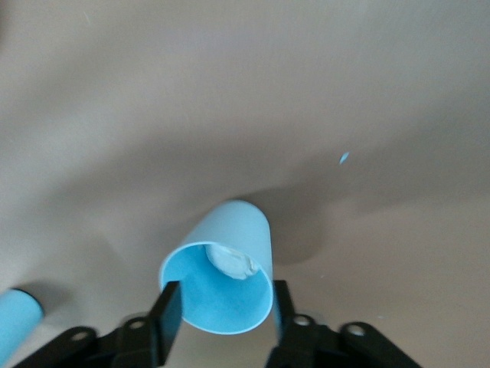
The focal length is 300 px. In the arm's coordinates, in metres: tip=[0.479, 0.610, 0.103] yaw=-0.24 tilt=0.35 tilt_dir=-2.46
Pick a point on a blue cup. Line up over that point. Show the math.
Blue cup: pixel (240, 294)
Spot straight below the gripper: (256, 216)
Gap right in the picture ≈ 0.001 m
Gap up in the picture ≈ -0.029 m
Picture right, in the arm's axes = (cos(yaw), sin(yaw)) = (cos(-0.24), sin(-0.24)) = (0.971, -0.238)
Picture up, in the arm's axes = (-sin(yaw), cos(yaw)) = (0.238, 0.971)
Move = gap right × picture right + gap up × picture up = 0.001 × (0.971, -0.238) + (-0.029) × (0.238, 0.971) = (-0.006, -0.028) m
New position = tip + move = (0.479, 0.610) + (-0.006, -0.028) = (0.473, 0.582) m
Distance to move = √((-0.006)² + (-0.028)²) = 0.029 m
Already lined up (within 0.02 m)? 0.029 ≥ 0.02, so no
